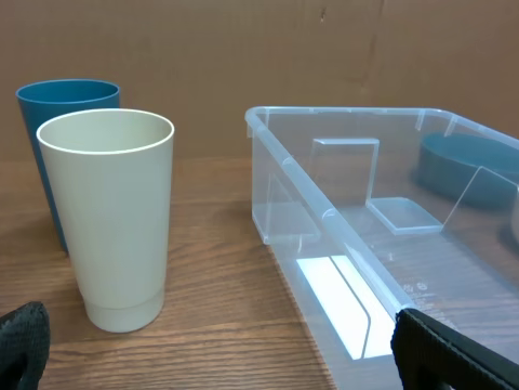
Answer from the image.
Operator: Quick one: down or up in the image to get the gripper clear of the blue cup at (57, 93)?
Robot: down
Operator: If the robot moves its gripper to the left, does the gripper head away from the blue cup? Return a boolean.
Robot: false
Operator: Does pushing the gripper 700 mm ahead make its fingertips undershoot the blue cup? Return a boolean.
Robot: false
